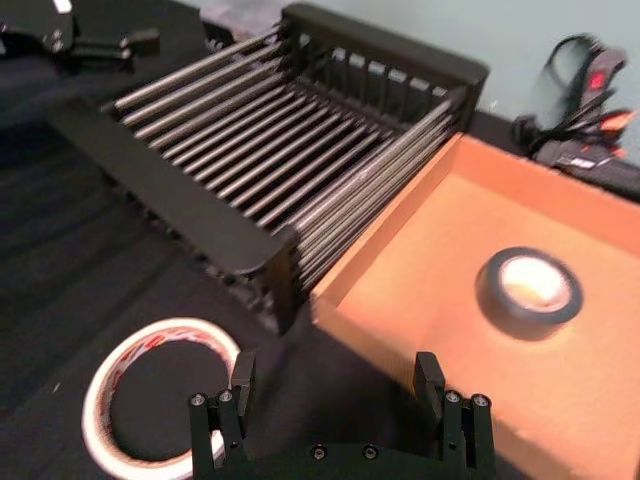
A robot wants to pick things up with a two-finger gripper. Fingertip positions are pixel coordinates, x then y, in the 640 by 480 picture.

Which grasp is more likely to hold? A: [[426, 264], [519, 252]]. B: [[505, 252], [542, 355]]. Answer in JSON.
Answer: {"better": "B", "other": "slips"}

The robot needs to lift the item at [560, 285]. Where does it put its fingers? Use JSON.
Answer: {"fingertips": [[468, 266], [582, 337]]}

